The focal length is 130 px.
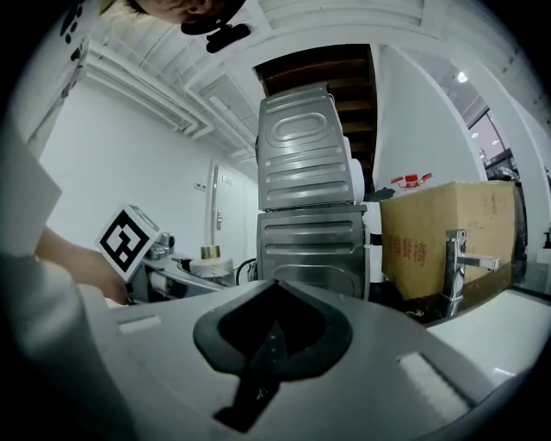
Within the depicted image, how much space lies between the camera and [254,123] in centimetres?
185.4

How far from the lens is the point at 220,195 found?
85.83 inches

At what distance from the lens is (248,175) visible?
118.73 inches

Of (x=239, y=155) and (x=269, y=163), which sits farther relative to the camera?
(x=239, y=155)

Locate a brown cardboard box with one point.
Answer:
(447, 232)

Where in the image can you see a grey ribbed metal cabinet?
(309, 199)

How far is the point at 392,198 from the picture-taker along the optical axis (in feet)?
1.739

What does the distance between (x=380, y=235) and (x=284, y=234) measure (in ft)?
2.986

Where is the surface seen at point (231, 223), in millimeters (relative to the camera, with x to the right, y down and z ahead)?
(-897, 111, 2401)

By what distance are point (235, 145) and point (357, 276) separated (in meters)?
2.593

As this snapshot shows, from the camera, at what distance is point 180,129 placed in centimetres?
135.8

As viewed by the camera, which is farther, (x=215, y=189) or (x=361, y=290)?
(x=215, y=189)

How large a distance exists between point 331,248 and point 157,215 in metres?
1.788

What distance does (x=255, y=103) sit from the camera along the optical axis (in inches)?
51.32

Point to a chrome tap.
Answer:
(461, 257)

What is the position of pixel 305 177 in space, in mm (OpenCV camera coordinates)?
(127, -190, 585)

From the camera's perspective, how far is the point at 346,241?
50.2 centimetres

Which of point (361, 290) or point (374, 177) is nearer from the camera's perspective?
point (361, 290)

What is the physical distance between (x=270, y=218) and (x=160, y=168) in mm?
1658

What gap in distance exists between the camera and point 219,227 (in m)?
2.100
